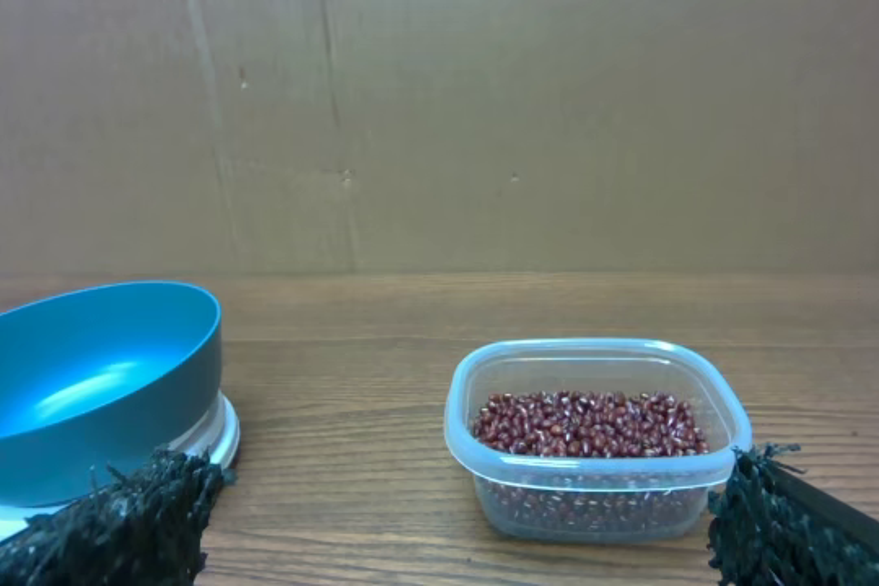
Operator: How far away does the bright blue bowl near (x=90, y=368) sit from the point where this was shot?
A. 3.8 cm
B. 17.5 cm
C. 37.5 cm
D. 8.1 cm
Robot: C. 37.5 cm
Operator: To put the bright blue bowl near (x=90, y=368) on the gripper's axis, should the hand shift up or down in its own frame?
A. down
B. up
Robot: A. down
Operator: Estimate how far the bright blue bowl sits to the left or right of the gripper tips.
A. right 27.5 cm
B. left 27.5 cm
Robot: B. left 27.5 cm
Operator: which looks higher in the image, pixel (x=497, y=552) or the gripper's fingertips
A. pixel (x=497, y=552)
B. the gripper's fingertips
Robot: B. the gripper's fingertips
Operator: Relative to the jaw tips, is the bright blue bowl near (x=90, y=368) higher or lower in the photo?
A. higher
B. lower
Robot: A. higher
